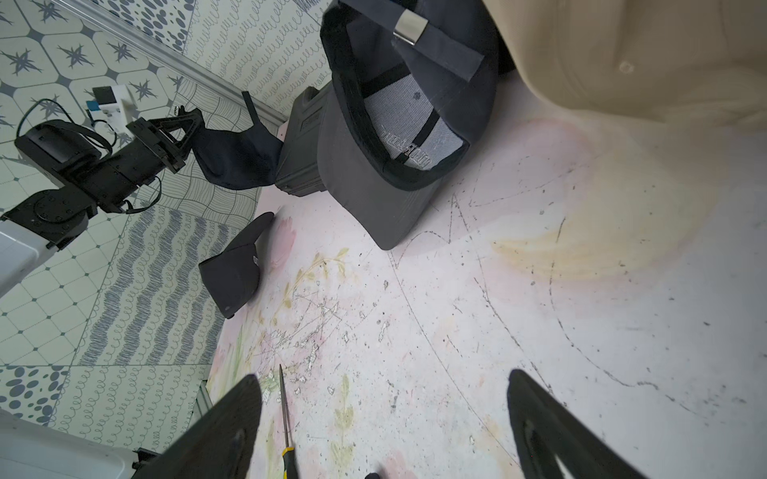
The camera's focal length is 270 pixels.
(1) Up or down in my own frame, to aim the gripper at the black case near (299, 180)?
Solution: Down.
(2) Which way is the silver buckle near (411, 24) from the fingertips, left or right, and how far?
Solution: 2.1 cm to the right.
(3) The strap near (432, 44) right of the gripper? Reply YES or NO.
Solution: YES.
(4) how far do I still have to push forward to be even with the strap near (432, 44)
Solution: About 16.3 cm.
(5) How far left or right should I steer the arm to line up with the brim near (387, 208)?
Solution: 0.7 cm to the right.
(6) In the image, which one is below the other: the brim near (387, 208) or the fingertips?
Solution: The fingertips.
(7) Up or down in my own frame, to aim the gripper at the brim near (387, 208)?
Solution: Down.
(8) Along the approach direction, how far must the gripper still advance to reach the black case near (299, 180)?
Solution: About 38.6 cm.
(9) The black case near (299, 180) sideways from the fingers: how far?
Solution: 14.1 cm to the left.
